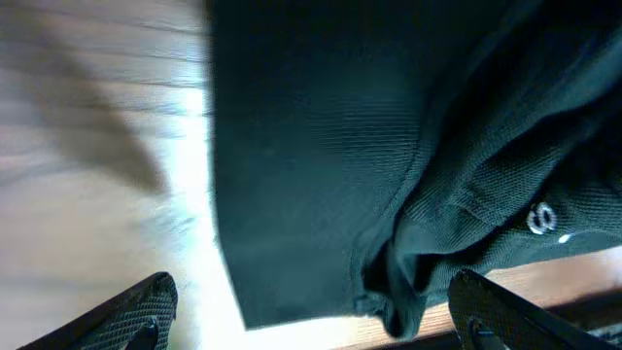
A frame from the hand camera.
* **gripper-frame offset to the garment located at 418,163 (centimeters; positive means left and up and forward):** [-3.3, +3.4, +1.6]
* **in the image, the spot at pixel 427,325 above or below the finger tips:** below
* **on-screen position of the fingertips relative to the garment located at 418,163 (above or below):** below
